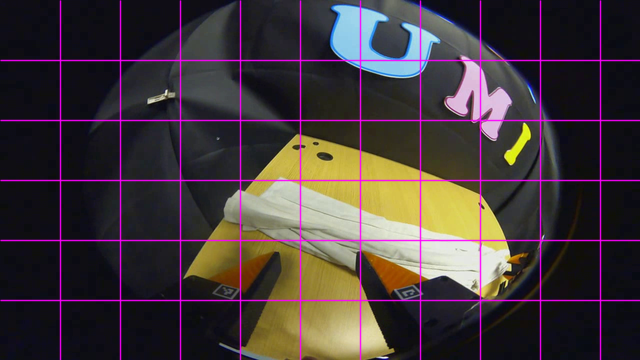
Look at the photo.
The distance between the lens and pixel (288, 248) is 24.6 cm.
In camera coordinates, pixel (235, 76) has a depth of 43.0 cm.
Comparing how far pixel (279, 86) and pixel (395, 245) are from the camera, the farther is pixel (279, 86).
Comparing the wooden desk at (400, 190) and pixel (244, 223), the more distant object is the wooden desk at (400, 190).
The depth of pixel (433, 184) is 57.4 cm.
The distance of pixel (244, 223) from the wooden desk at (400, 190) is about 46.6 cm.
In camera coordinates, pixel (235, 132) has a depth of 53.8 cm.
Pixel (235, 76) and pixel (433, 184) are 97.3 cm apart.
